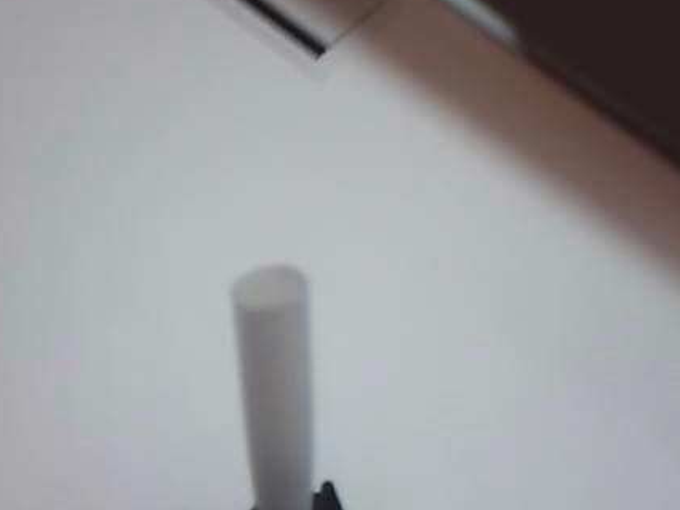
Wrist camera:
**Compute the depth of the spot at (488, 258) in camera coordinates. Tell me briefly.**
About 17.0 in.

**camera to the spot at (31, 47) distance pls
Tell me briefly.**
The camera is 15.8 in from the spot at (31, 47).

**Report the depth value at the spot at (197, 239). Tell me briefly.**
It's 14.7 in away.

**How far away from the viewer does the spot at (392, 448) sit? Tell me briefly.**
Around 13.6 in.

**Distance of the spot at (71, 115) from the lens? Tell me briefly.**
15.2 in from the camera.

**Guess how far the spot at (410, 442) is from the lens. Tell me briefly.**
Approximately 13.8 in.

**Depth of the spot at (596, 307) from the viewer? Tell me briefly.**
I'd say 17.3 in.

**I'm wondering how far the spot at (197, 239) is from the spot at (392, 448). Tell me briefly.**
5.6 in or so.

